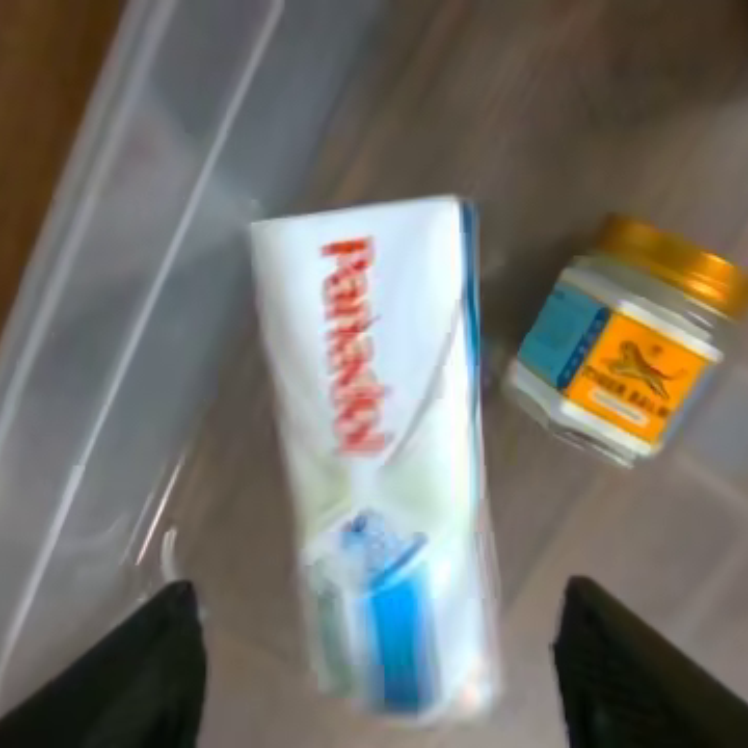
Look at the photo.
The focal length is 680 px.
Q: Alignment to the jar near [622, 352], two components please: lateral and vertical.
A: 51 mm right / 12 mm up
